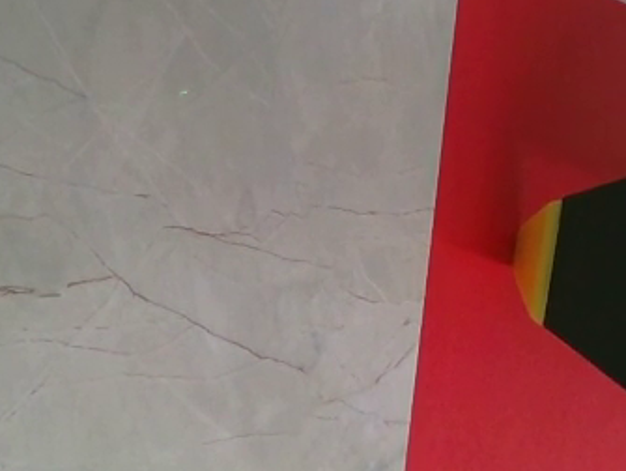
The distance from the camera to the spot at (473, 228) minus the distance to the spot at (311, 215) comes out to 1.7 in.
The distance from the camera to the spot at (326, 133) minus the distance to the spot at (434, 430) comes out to -1.7 in.
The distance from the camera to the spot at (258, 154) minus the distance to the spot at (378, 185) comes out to -1.0 in.
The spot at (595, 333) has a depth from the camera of 7.6 in.
